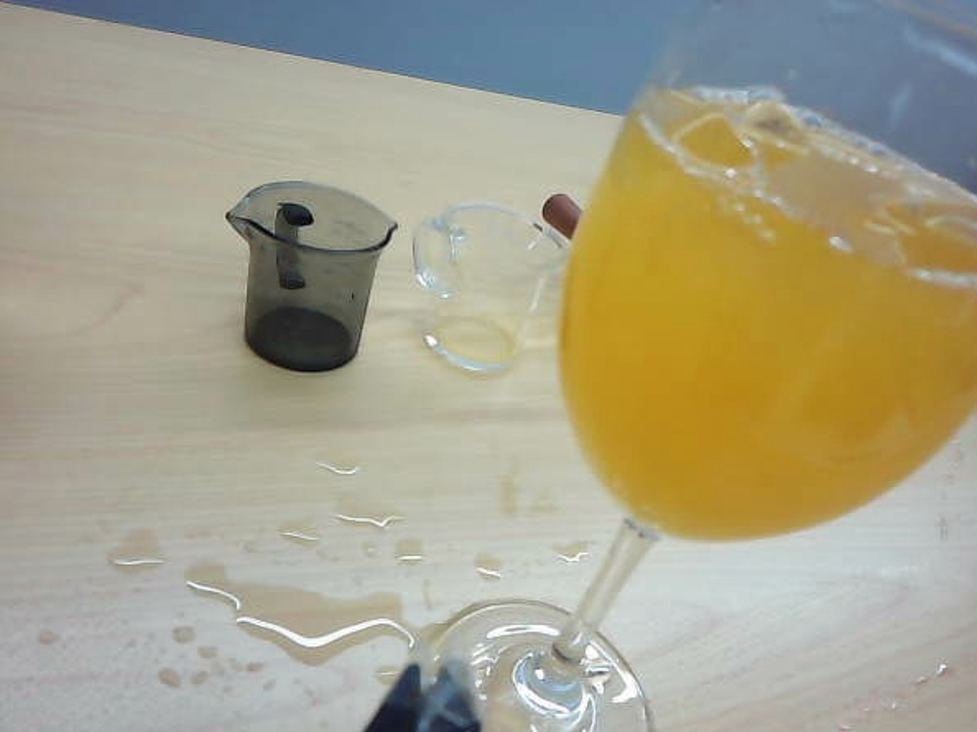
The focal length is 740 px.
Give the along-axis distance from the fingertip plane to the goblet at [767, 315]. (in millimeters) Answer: approximately 33mm
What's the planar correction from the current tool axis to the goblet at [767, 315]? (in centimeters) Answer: right: 4.6cm, then up: 3.9cm
